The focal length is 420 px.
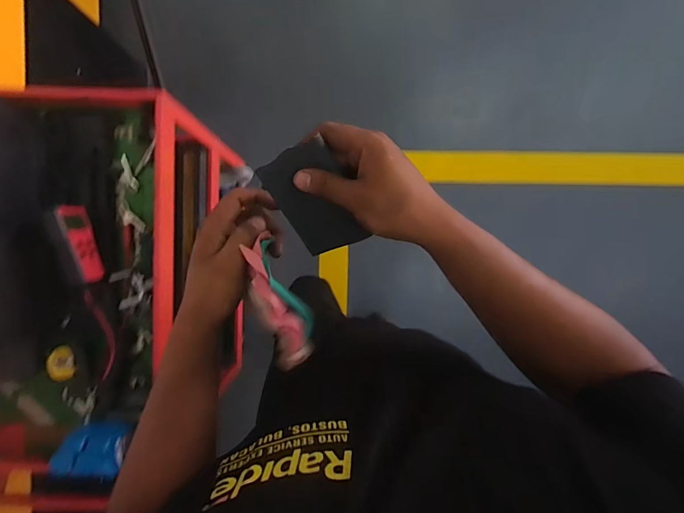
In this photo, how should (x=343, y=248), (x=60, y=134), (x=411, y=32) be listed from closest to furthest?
(x=60, y=134) < (x=343, y=248) < (x=411, y=32)

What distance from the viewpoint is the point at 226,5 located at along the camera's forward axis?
1.48 meters

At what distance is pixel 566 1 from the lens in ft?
5.71

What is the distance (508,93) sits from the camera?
194.7 cm

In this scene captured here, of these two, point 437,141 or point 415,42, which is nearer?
point 415,42

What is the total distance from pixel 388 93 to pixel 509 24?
582 mm

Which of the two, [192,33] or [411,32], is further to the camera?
[411,32]

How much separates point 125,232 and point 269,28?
1.10 meters

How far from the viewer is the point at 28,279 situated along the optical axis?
76.6 cm

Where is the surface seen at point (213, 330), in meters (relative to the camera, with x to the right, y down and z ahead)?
(-0.123, 0.071, 0.401)

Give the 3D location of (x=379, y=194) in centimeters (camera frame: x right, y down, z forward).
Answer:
(3.1, -5.0, 34.1)

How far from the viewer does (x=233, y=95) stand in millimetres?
1653

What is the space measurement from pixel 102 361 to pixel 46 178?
35.1 centimetres

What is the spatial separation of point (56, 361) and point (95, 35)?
107.0 centimetres

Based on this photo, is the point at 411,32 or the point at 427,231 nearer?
the point at 427,231

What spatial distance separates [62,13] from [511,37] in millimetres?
1689

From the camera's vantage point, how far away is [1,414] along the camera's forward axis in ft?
2.68

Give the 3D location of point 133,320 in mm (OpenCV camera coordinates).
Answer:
(-401, 124, 806)

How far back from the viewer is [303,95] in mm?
1729

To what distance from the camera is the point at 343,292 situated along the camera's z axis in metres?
1.53

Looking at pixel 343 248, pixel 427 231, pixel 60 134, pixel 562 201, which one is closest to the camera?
pixel 427 231

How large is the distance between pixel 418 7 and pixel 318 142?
70.36 inches

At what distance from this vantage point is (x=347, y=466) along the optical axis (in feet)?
0.87
